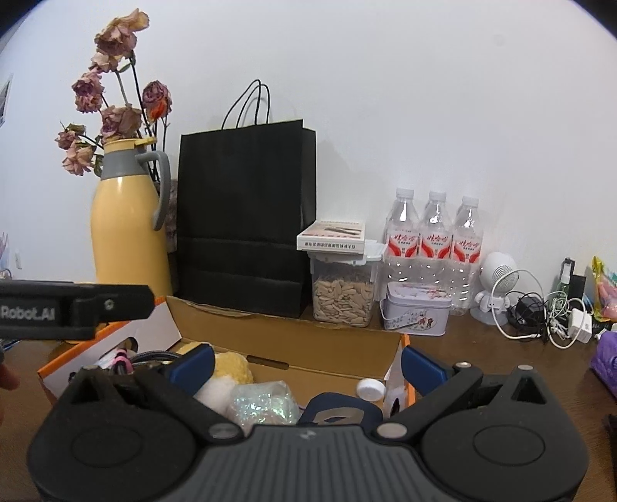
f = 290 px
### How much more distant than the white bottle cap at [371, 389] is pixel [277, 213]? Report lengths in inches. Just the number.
6.0

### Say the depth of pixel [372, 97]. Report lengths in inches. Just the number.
18.1

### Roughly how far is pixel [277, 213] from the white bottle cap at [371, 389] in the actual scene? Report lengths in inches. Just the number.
11.8

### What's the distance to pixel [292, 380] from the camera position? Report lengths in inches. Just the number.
12.8

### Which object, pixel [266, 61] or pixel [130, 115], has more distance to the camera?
pixel [266, 61]

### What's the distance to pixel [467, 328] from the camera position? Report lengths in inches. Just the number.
17.8

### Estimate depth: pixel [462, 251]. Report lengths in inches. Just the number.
18.1

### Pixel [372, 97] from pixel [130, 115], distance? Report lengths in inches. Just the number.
17.6

